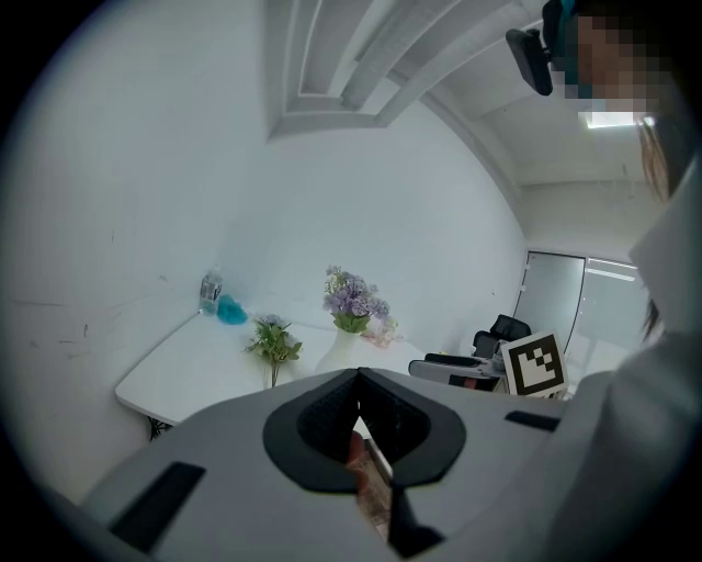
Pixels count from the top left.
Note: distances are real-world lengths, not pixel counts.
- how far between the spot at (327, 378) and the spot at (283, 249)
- 74.1 cm.
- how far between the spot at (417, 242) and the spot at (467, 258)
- 60.5 cm.
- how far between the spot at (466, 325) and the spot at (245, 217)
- 188.9 cm.
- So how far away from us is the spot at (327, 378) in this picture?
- 9.0 cm.
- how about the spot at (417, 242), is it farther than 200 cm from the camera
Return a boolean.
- False
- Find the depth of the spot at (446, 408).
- 5.4 cm.
